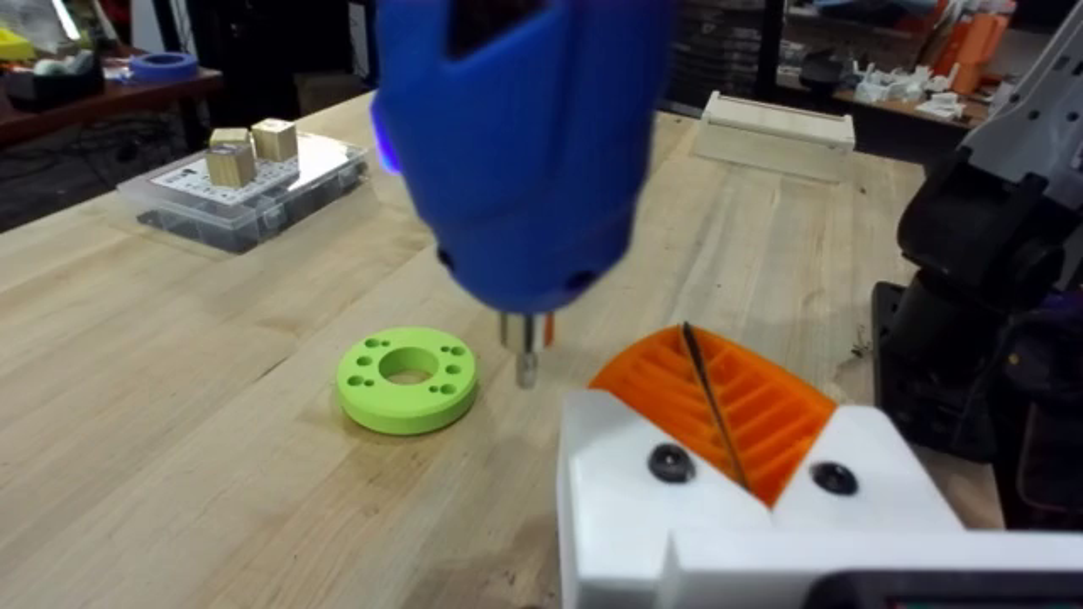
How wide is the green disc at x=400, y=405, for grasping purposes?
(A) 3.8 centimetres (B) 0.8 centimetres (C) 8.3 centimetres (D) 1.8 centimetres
C

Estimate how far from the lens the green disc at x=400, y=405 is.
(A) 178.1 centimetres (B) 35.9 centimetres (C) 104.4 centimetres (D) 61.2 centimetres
B

